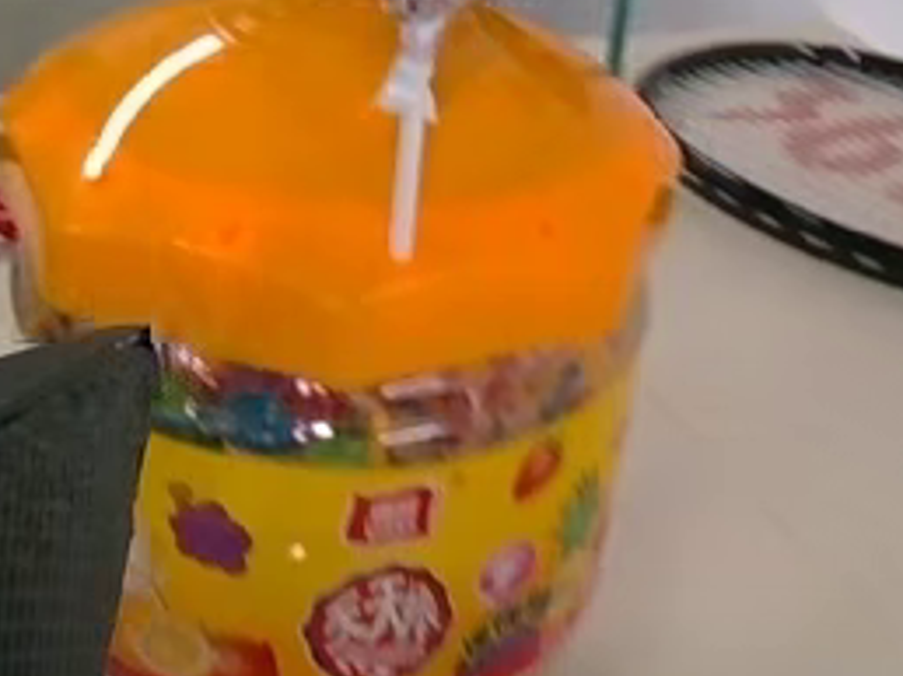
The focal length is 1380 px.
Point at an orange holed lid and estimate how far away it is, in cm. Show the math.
Position in the image: (197, 155)
Edge pixels: (10, 97), (646, 253)
Span in pixels = √((646 - 10)² + (253 - 97)²) = 655 px
Actual span ≈ 13.0 cm
Depth = focal length × actual span / span in pixels = 1380 × 13.0 / 655 = 27.4 cm
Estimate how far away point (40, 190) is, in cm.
25.7
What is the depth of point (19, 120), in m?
0.268
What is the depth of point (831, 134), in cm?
80.6
